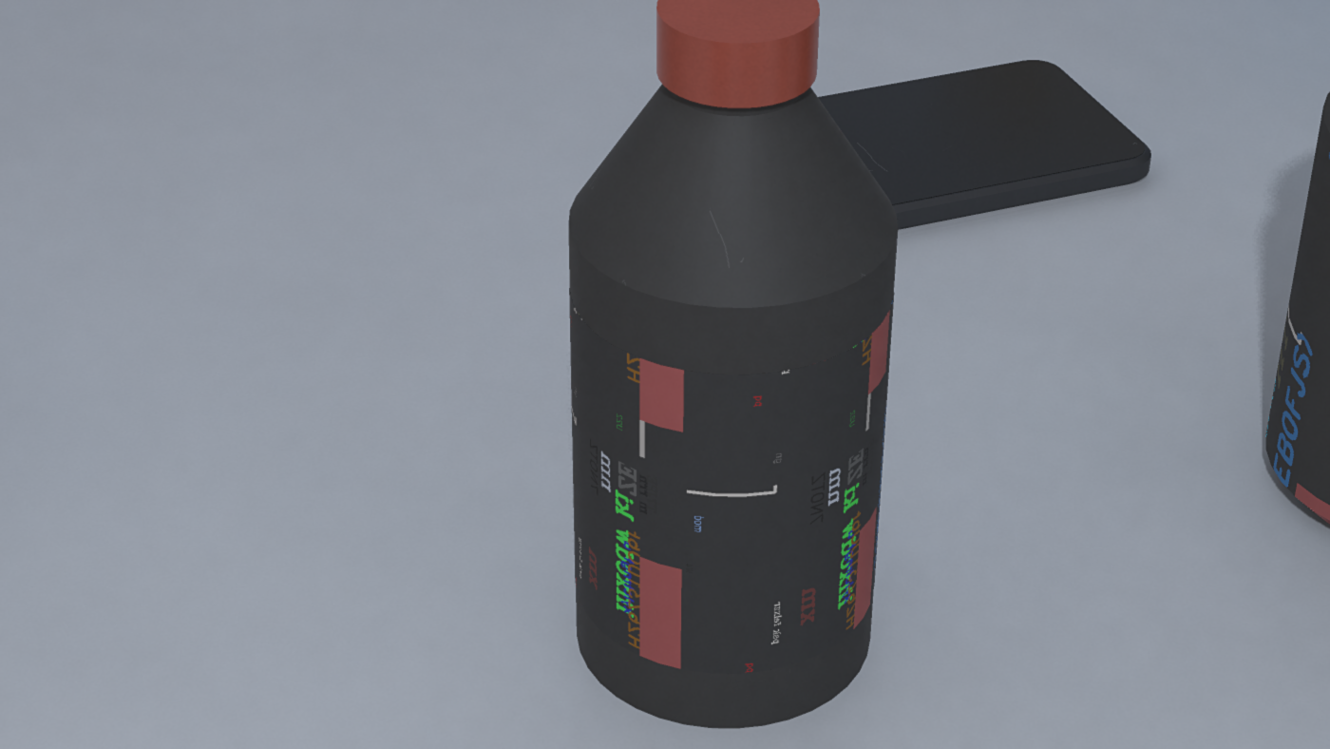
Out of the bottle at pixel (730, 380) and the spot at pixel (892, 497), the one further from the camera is the spot at pixel (892, 497).
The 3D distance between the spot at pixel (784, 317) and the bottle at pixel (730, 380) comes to 1.6 cm.
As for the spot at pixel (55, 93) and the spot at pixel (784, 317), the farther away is the spot at pixel (55, 93).
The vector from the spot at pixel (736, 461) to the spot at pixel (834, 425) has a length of 2.0 cm.
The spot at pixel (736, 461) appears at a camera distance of 46.9 cm.
